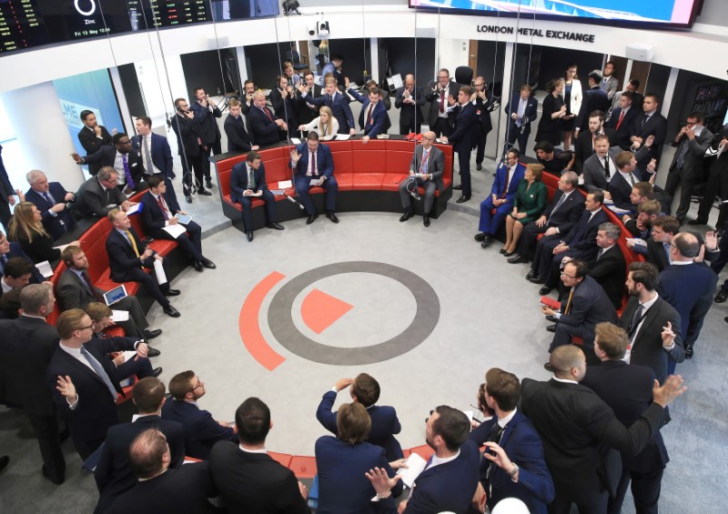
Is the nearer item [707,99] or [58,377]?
[58,377]

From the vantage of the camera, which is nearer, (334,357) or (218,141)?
(334,357)

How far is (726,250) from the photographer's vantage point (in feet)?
19.3

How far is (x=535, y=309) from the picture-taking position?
623cm

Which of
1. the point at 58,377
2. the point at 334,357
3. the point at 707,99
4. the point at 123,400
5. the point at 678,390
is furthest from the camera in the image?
the point at 707,99

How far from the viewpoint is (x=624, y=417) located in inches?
133

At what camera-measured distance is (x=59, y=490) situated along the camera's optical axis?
13.9 feet

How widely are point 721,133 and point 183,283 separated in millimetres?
7397

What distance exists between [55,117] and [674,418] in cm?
962

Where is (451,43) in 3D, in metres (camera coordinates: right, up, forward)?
(2.31, 5.64, 13.72)

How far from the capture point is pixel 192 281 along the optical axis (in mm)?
7082

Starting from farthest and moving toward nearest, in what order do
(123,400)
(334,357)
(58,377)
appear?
(334,357) > (123,400) > (58,377)

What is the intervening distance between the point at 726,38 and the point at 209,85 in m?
12.7

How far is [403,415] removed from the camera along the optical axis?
488 centimetres

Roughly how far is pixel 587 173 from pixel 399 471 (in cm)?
494

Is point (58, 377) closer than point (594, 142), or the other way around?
point (58, 377)

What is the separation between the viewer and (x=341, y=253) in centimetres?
757

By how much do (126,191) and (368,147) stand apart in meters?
3.82

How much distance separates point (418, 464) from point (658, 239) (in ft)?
10.5

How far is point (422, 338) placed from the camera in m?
5.85

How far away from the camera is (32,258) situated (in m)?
5.52

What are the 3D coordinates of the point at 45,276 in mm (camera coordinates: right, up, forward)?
(-3208, -193, 5250)

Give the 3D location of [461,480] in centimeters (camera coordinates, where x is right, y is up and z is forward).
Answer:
(52, -118, 274)
